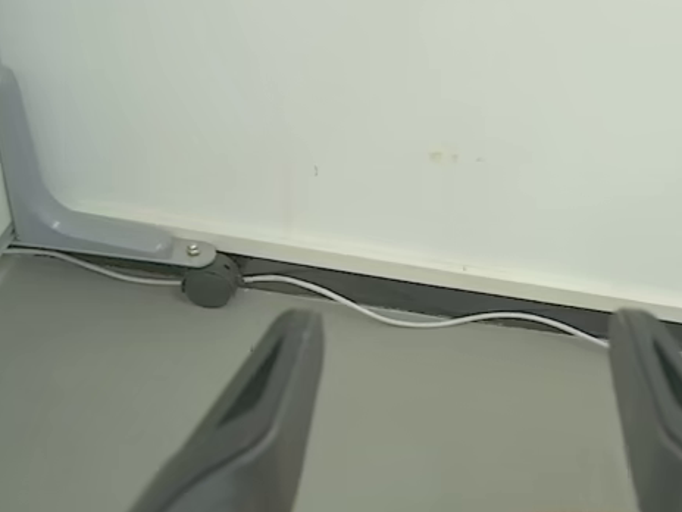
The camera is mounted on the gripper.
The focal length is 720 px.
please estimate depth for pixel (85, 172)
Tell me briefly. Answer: In this image, the depth of pixel (85, 172) is roughly 70.5cm.
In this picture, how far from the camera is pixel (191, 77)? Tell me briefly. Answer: Pixel (191, 77) appears at a camera distance of 64.1cm.
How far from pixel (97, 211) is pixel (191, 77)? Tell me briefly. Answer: From pixel (191, 77) to pixel (97, 211) it is 17.4cm.
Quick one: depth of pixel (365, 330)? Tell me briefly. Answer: The z-distance from the camera to pixel (365, 330) is 73.2cm.
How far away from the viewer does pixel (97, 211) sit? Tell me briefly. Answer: The range from the camera to pixel (97, 211) is 72.6cm.
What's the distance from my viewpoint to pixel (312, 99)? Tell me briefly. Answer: Pixel (312, 99) appears at a camera distance of 64.5cm.
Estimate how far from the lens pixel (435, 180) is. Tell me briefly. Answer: The depth at pixel (435, 180) is 68.1cm.
